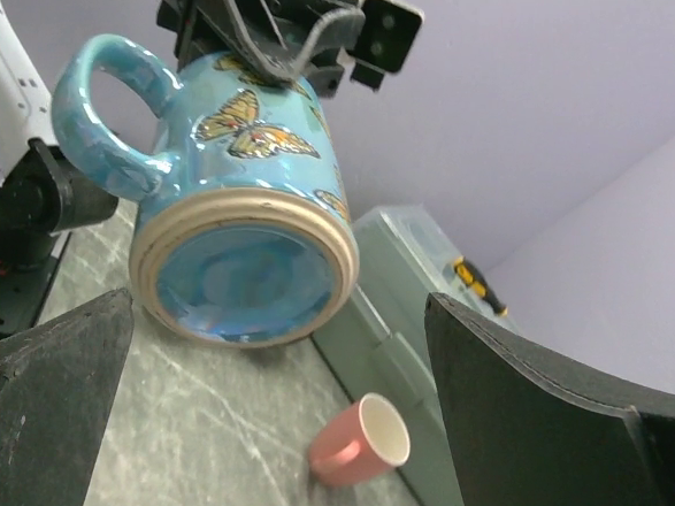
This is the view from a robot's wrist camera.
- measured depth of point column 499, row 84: 75.8 cm
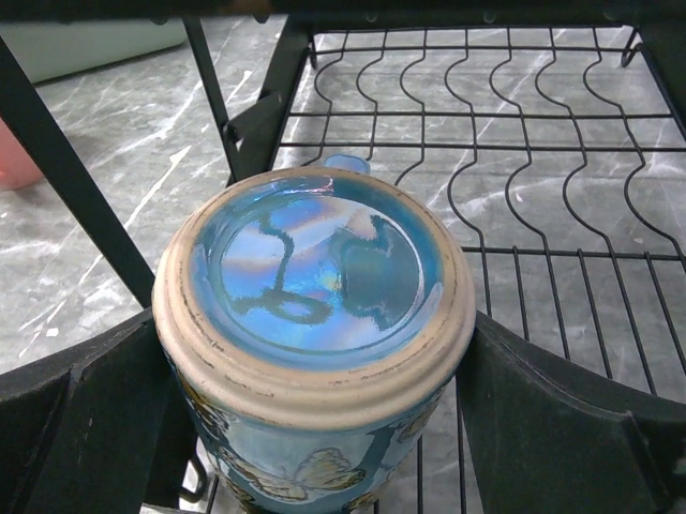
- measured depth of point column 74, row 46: 42.7 cm
